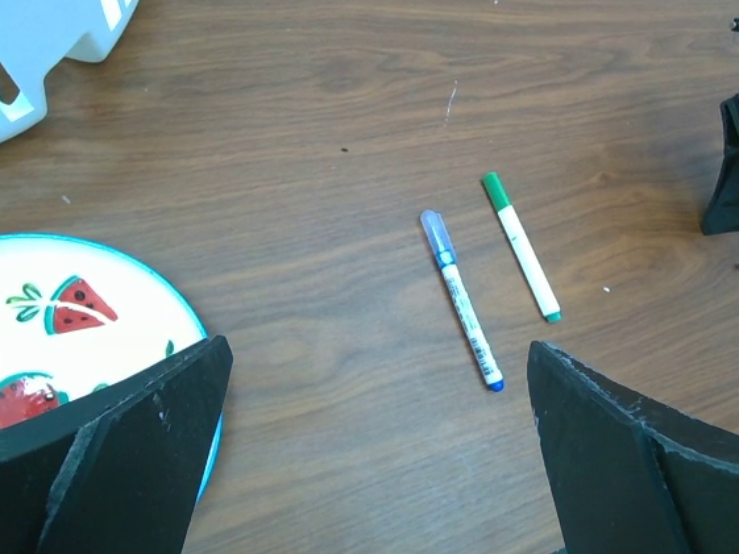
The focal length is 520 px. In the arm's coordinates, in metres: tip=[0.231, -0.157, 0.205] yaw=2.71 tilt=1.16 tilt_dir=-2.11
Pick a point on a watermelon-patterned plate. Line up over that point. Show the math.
Watermelon-patterned plate: pixel (73, 316)
Spot straight below the gripper: (314, 395)
Offset right in the picture ≈ -0.141 m
Offset up in the picture ≈ 0.039 m
Picture right, in the arm's axes = (cos(yaw), sin(yaw)) = (cos(2.71), sin(2.71)) = (-0.908, 0.418)
Picture up, in the arm's axes = (-sin(yaw), cos(yaw)) = (-0.418, -0.908)
Move = offset right · picture right + offset up · picture up = -0.141 · (-0.908, 0.418) + 0.039 · (-0.418, -0.908) = (0.112, -0.094) m
New position = tip + move = (0.231, -0.157) + (0.112, -0.094) = (0.343, -0.251) m
Length of the move = √(0.112² + (-0.094)²) = 0.146 m
Already lined up (within 0.02 m)? 0.146 ≥ 0.02, so no
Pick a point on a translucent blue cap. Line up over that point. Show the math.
Translucent blue cap: pixel (432, 221)
Spot straight below the gripper: (314, 395)
Offset right in the picture ≈ 0.077 m
Offset up in the picture ≈ 0.122 m
Picture right, in the arm's axes = (cos(yaw), sin(yaw)) = (cos(2.71), sin(2.71)) = (-0.908, 0.418)
Picture up, in the arm's axes = (-sin(yaw), cos(yaw)) = (-0.418, -0.908)
Move = offset right · picture right + offset up · picture up = 0.077 · (-0.908, 0.418) + 0.122 · (-0.418, -0.908) = (-0.121, -0.079) m
New position = tip + move = (0.231, -0.157) + (-0.121, -0.079) = (0.110, -0.236) m
Length of the move = √((-0.121)² + (-0.079)²) = 0.145 m
Already lined up (within 0.02 m)? 0.145 ≥ 0.02, so no
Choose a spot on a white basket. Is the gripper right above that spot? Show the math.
White basket: pixel (49, 4)
Spot straight below the gripper: (314, 395)
Offset right in the picture ≈ -0.153 m
Offset up in the picture ≈ 0.185 m
Picture right, in the arm's axes = (cos(yaw), sin(yaw)) = (cos(2.71), sin(2.71)) = (-0.908, 0.418)
Picture up, in the arm's axes = (-sin(yaw), cos(yaw)) = (-0.418, -0.908)
Move = offset right · picture right + offset up · picture up = -0.153 · (-0.908, 0.418) + 0.185 · (-0.418, -0.908) = (0.062, -0.232) m
New position = tip + move = (0.231, -0.157) + (0.062, -0.232) = (0.293, -0.389) m
Length of the move = √(0.062² + (-0.232)²) = 0.240 m
Lined up (within 0.02 m)? 0.240 ≥ 0.02, so no
